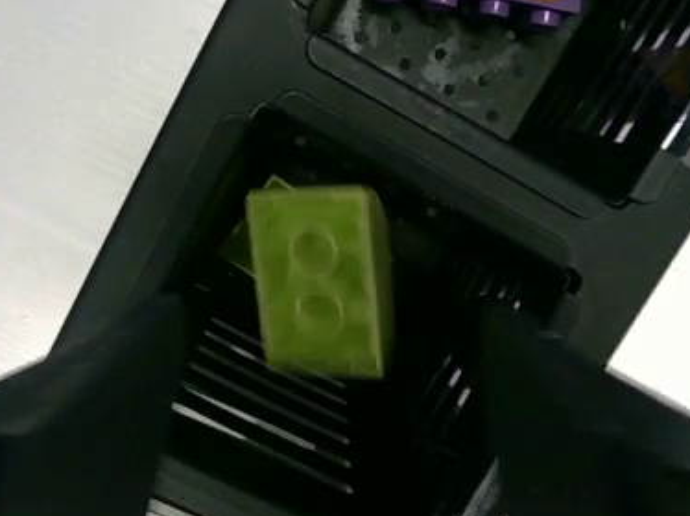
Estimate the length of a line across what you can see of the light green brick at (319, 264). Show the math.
Real size ≈ 3.7 cm
Endpoints: (317, 188), (324, 372)
Size in pixels = √((324 - 317)² + (372 - 188)²) = 184 px
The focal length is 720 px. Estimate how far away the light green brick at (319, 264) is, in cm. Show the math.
Distance from the camera = focal length × real size / size in pixels = 720 × 3.7 / 184 = 14.5 cm
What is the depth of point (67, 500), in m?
0.090
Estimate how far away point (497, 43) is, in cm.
24.6
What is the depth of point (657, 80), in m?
0.164
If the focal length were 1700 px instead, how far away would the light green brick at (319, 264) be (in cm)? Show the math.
Distance from the camera = focal length × real size / size in pixels = 1700 × 3.7 / 184 = 34.2 cm
